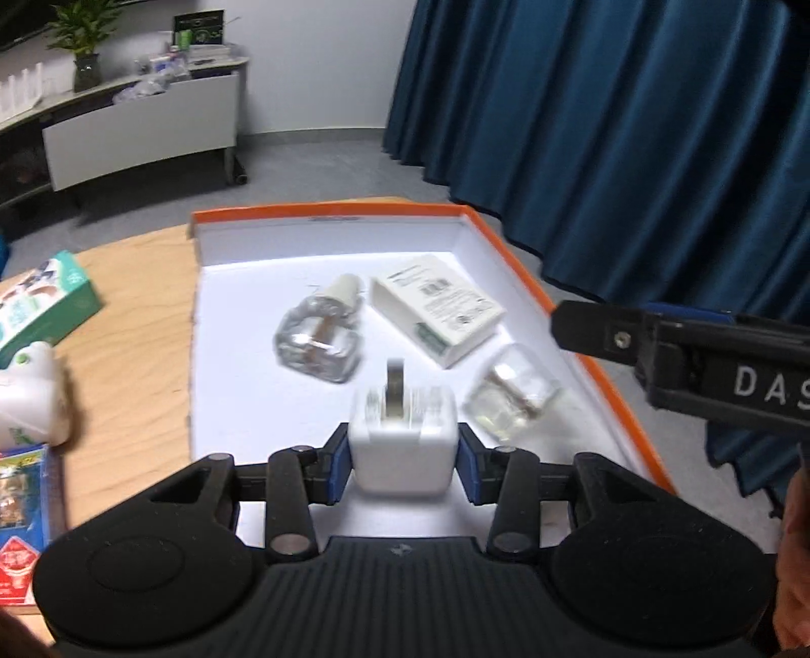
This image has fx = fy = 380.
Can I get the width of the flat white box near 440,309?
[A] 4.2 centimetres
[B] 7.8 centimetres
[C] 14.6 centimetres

B

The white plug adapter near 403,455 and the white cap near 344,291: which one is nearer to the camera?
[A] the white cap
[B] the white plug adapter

B

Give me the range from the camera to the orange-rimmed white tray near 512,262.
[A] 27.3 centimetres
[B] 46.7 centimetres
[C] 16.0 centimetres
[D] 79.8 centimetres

A

